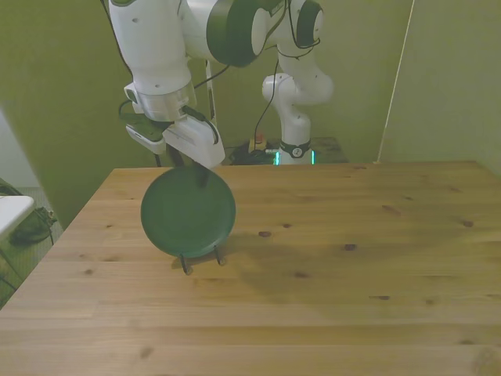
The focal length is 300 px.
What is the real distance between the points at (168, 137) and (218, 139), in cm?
11.1
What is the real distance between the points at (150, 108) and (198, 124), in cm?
7.5
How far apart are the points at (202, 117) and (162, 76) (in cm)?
7.6
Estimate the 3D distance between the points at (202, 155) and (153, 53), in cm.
16.1
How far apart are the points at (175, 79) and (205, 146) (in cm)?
10.3
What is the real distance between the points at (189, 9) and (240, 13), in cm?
7.8
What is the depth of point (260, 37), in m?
0.431
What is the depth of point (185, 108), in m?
0.465
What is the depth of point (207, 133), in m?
0.461
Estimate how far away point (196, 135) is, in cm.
46.2
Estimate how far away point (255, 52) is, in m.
0.443
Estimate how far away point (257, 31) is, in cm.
42.1
